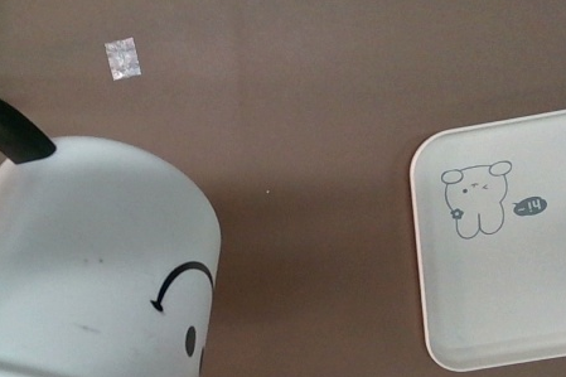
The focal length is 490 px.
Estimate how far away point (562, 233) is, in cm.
41.7
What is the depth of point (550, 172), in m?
0.406
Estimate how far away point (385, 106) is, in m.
0.398
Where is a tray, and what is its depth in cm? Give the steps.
Pixel: (514, 196)
Edges: (511, 120), (534, 360)
Size in the image = √((534 - 511)² + (360 - 120)²) = 241 px
Actual size ≈ 21.7 cm
Distance from the camera = focal length · actual size / size in the image = 490 · 21.7 / 241 = 44.1 cm
